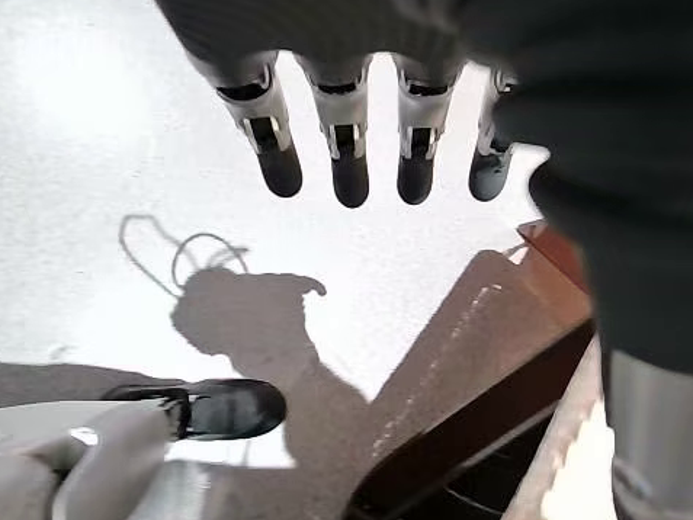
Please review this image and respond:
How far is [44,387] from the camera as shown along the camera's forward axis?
46.8 centimetres

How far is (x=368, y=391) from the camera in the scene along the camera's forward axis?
0.556m

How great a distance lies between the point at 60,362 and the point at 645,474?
541 mm

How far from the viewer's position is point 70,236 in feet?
1.656

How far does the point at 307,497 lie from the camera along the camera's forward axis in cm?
51.1

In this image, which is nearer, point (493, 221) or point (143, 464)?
point (143, 464)

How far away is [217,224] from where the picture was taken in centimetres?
54.9

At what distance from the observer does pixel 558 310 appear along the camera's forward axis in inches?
25.97

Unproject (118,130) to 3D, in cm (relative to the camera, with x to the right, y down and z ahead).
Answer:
(-25.4, -14.2, 54.0)

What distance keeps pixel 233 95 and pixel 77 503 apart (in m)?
0.189

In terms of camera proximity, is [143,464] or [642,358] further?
[143,464]

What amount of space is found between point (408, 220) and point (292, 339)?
0.222 meters

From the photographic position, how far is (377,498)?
1.565ft

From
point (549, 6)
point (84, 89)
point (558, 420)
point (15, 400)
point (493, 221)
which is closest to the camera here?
point (549, 6)

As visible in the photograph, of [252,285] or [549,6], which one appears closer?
[549,6]

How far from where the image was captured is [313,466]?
1.706 feet

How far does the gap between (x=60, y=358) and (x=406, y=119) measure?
47.3cm

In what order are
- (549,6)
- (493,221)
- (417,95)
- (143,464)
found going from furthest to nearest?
(493,221) → (143,464) → (417,95) → (549,6)

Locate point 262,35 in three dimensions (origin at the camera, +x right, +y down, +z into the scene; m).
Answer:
(-0.014, -0.037, 0.083)

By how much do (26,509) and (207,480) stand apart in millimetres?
351

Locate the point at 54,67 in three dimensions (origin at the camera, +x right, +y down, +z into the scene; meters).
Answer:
(-0.317, -0.206, 0.537)

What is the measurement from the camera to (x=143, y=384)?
49.4 cm

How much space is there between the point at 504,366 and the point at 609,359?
587 mm
